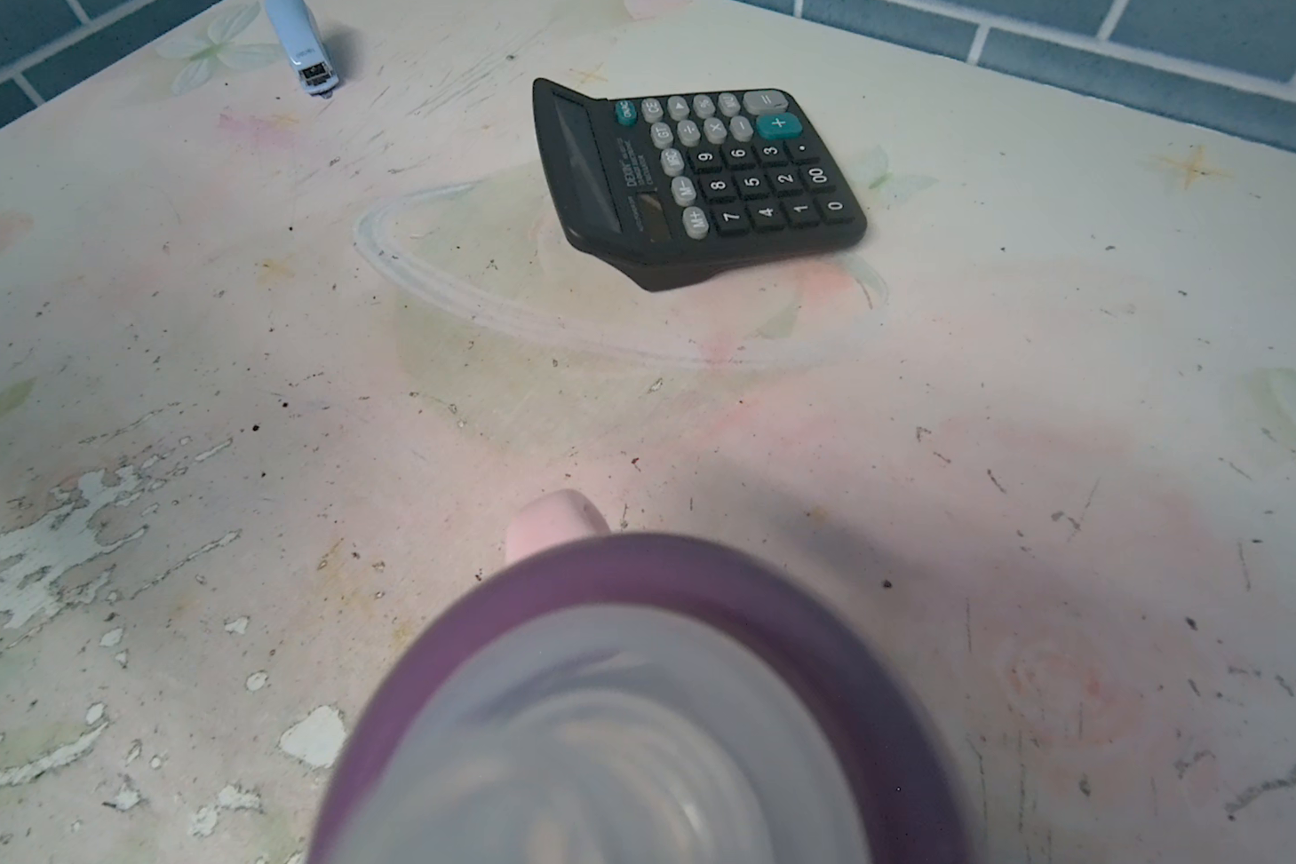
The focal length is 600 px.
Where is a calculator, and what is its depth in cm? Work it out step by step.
Pixel: (696, 184)
Edges: (548, 182), (851, 196)
Size in pixels = √((851 − 548)² + (196 − 182)²) = 303 px
Real size ≈ 14.6 cm
Depth = focal length × real size ÷ size in pixels = 600 × 14.6 ÷ 303 = 28.9 cm
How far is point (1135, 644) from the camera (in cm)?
19.5
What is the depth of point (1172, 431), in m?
0.23
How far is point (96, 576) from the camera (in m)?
0.23
